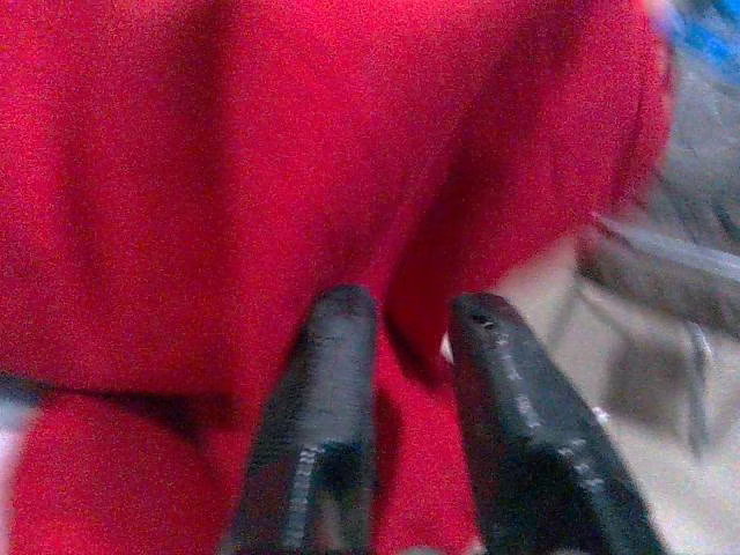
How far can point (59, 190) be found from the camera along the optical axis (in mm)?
87

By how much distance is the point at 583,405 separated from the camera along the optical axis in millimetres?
65

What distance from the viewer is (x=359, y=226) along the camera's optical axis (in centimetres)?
8.8

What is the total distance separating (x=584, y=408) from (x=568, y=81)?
3.17 inches

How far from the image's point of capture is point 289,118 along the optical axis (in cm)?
7.4

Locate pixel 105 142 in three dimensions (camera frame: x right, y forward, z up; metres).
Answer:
(-0.049, 0.085, 0.025)

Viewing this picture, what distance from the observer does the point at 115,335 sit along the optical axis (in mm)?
97

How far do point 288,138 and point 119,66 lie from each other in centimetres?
3.4

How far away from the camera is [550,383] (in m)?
0.067

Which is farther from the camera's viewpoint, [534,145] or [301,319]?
[534,145]

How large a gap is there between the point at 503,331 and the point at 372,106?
0.043 metres

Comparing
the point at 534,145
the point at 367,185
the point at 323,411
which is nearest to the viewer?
the point at 323,411

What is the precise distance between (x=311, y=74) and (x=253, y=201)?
2.2cm

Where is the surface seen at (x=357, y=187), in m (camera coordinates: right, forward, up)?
(-0.003, 0.083, 0.016)

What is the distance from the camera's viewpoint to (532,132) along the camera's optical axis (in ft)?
0.376

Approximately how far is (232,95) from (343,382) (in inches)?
1.89

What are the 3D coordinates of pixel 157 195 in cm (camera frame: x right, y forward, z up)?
(-4.0, 8.6, 1.5)

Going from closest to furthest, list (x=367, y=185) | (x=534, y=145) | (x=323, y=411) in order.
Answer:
(x=323, y=411)
(x=367, y=185)
(x=534, y=145)

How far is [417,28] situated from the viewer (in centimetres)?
7.9

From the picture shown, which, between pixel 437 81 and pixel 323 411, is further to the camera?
pixel 437 81

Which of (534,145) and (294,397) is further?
(534,145)

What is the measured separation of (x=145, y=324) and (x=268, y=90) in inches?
2.10

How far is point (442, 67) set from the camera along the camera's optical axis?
0.278 feet
